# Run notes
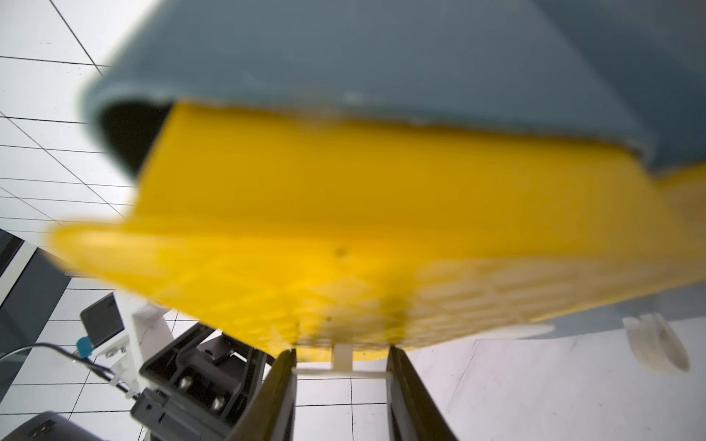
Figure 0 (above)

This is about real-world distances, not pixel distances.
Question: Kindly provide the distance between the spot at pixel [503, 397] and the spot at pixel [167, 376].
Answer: Around 316 mm

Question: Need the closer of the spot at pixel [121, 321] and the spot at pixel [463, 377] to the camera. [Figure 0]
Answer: The spot at pixel [121, 321]

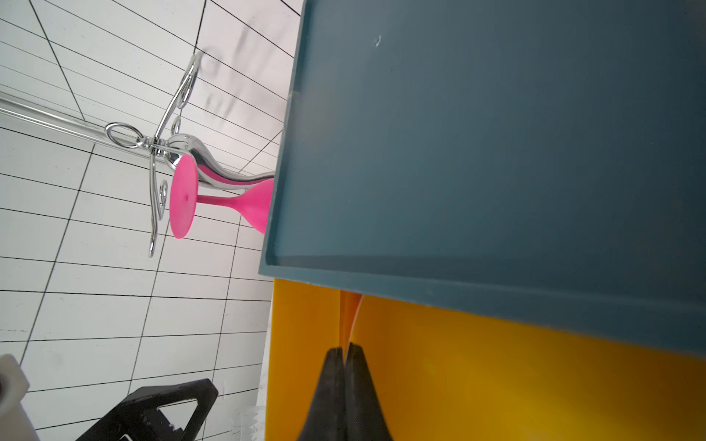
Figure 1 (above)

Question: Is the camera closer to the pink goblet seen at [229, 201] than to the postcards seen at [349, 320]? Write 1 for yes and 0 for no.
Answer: 0

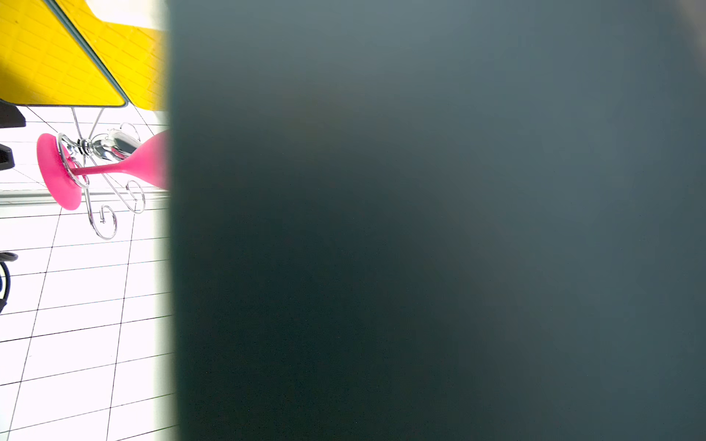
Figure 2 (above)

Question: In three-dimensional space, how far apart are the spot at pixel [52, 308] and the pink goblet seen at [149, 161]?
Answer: Around 609 mm

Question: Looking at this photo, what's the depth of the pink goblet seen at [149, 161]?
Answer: Around 287 mm

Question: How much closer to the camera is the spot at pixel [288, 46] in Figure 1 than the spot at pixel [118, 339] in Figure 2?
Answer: 285 mm

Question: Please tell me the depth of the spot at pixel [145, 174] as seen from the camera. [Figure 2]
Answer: Around 292 mm

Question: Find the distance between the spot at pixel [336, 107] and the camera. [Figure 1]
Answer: Around 121 mm

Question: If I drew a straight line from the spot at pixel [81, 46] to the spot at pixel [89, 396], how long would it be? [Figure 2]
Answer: Around 737 mm

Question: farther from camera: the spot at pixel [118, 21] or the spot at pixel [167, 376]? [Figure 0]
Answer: The spot at pixel [118, 21]

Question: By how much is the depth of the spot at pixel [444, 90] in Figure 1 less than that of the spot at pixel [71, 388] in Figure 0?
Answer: 550 mm

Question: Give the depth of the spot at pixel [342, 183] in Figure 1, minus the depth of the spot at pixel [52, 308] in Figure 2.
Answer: -481 mm

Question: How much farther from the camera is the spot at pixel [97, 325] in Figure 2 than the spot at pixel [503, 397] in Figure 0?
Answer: 322 mm

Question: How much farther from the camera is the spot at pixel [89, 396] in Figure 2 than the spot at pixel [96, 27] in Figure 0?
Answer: 293 mm

